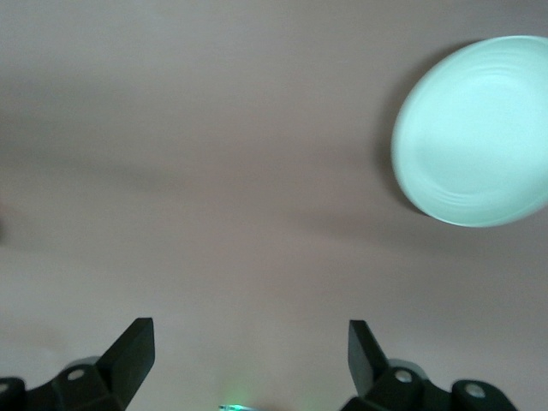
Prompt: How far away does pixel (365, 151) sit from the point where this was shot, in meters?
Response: 0.433 m, roughly.

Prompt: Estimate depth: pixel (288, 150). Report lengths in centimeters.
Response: Pixel (288, 150) sits about 44.0 cm away.

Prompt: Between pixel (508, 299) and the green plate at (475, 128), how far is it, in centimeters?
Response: The distance is about 27.5 cm.

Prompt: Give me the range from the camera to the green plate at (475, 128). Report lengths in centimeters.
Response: Somewhere near 40.9 cm.

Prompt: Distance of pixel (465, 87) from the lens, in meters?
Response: The depth is 0.392 m.

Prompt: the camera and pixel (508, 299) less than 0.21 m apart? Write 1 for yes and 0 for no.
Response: 0

